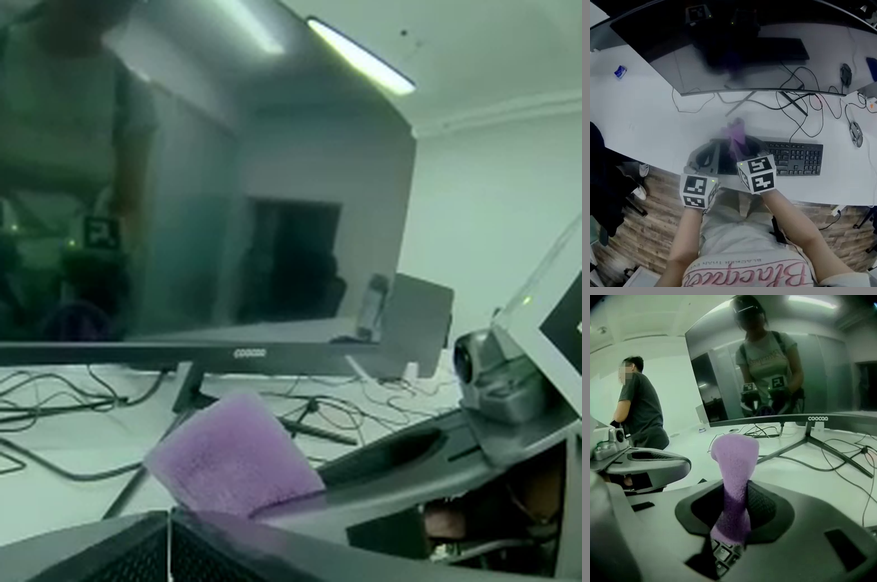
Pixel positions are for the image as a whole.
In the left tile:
Quick one: depth of the cloth at (233, 455)?
It's about 0.133 meters away.
Quick one: depth of the spot at (99, 262)?
It's about 0.203 meters away.
Quick one: depth of the spot at (413, 439)?
It's about 0.163 meters away.
Quick one: depth of the spot at (1, 323)?
It's about 0.153 meters away.
